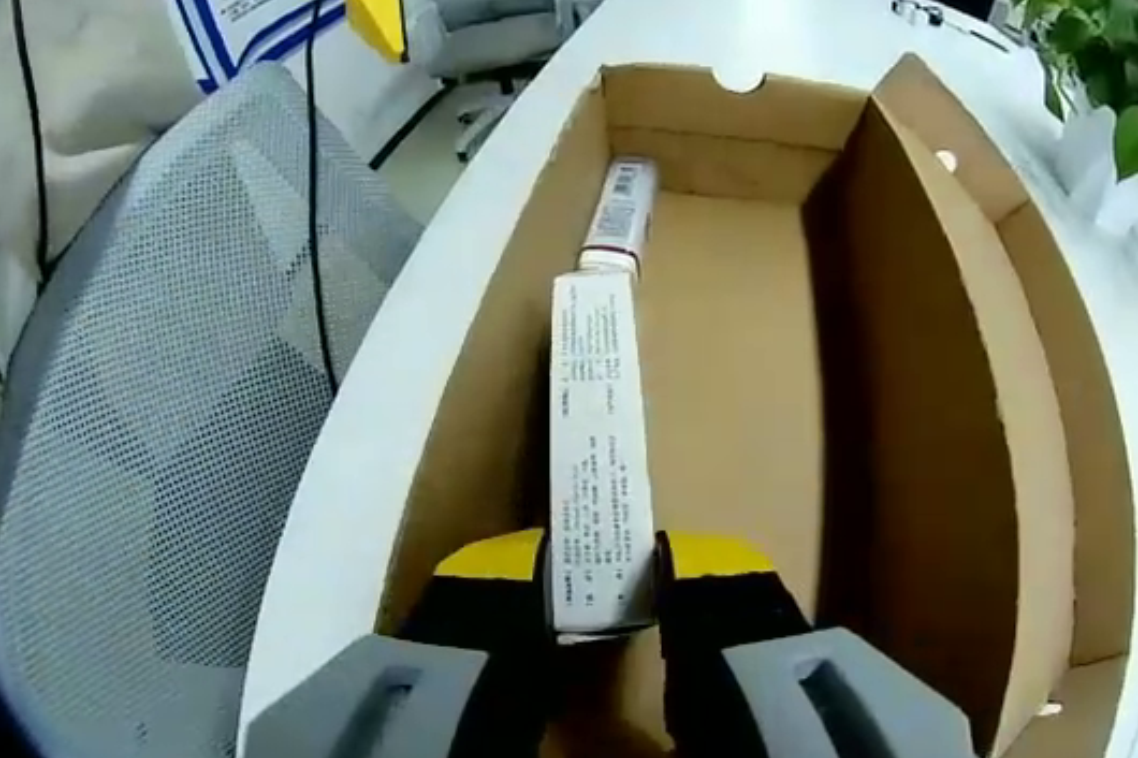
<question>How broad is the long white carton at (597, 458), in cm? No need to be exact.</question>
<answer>3</answer>
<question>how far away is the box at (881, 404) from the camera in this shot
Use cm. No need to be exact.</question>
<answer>16</answer>
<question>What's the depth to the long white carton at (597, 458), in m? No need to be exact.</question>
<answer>0.12</answer>
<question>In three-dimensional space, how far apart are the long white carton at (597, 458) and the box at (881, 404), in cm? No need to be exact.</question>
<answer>12</answer>
